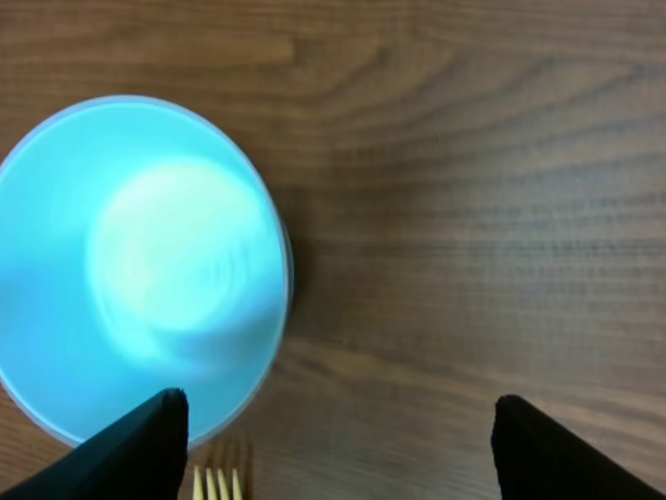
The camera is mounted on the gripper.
Operator: Is the bowl at pixel (131, 264) on the gripper's right or left side? Return JSON.
Robot: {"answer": "left"}
Operator: I want to know how far the bowl at pixel (131, 264) is from the camera. Give it in centimeters. Return JSON.
Robot: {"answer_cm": 19.7}
